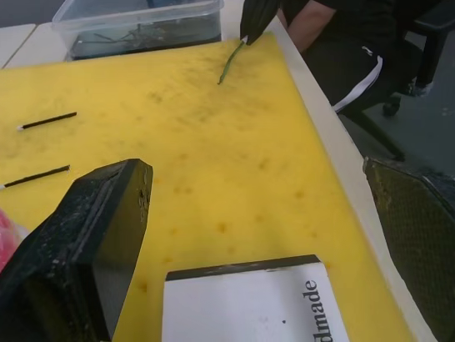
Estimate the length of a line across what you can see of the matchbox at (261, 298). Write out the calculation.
Physical size: about 8.2 cm
Edge pixels: (163, 298), (335, 298)
Size in pixels = 335 - 163 = 172 px
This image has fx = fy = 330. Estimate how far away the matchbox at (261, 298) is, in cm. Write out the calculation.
Distance = focal length * physical size / size in pixels = 330 * 8.2 / 172 = 15.7 cm
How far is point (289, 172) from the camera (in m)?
0.228
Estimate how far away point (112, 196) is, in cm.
6.9
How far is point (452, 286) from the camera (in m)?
0.062
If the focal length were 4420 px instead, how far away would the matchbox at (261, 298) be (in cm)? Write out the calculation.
Distance = focal length * physical size / size in pixels = 4420 * 8.2 / 172 = 210.7 cm
